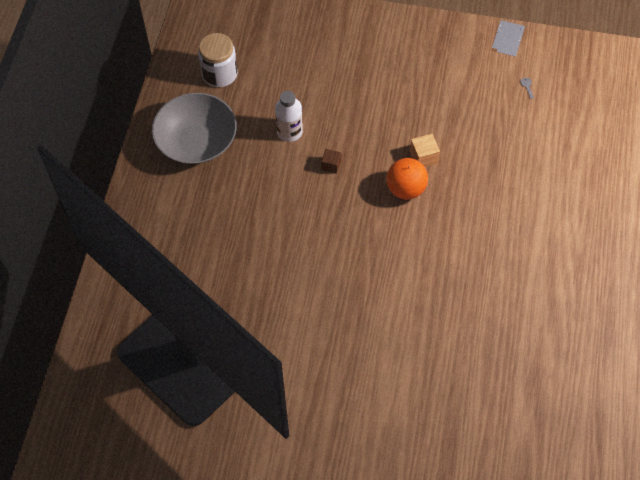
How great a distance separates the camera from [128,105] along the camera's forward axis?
8.813 ft

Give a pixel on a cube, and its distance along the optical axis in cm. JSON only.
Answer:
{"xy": [331, 161], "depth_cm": 221.0}

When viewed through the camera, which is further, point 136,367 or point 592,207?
point 592,207

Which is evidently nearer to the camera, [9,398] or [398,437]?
[398,437]

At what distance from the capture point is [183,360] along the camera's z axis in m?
2.036

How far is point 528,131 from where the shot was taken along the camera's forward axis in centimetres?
227.8

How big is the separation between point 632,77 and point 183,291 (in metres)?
1.165

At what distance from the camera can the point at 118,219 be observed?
1.685m

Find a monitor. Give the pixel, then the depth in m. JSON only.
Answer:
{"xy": [179, 312], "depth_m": 1.799}

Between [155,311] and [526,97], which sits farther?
[526,97]

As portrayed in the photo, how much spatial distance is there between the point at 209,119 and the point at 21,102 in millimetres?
413

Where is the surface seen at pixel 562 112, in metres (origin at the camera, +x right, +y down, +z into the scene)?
(0.501, -0.264, 2.300)

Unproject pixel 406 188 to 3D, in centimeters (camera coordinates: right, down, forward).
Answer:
(16.7, -9.9, 214.9)

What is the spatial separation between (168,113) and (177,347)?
510 millimetres

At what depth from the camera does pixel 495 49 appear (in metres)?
2.378

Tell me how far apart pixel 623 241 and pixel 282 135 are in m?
0.705

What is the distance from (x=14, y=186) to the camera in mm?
2056

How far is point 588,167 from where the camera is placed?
2236 millimetres

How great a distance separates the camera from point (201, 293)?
162.5 centimetres
